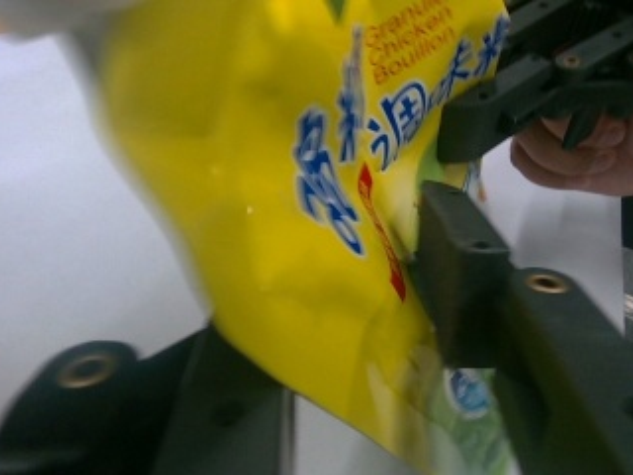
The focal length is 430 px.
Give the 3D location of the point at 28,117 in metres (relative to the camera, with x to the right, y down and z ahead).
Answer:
(-0.186, -0.078, 0.293)

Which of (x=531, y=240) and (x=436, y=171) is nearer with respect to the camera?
(x=436, y=171)

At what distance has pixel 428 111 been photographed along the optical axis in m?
0.122

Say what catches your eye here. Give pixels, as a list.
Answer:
- pouch [277,198]

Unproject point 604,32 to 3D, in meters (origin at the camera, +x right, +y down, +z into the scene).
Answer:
(0.105, -0.075, 0.148)

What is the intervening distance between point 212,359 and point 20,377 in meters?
0.144

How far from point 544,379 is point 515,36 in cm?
14.6

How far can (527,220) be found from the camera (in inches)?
11.68

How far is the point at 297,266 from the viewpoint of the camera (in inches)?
2.50

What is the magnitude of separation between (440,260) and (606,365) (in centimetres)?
3.7

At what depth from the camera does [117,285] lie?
20.5 centimetres

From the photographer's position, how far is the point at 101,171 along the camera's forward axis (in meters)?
0.264

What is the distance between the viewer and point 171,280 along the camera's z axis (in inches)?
8.35

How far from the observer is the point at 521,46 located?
16.6 centimetres

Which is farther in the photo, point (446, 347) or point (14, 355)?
point (14, 355)

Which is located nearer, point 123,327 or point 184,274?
point 123,327

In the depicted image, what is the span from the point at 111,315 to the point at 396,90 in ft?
0.513

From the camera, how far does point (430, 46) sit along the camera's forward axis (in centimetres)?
11.1
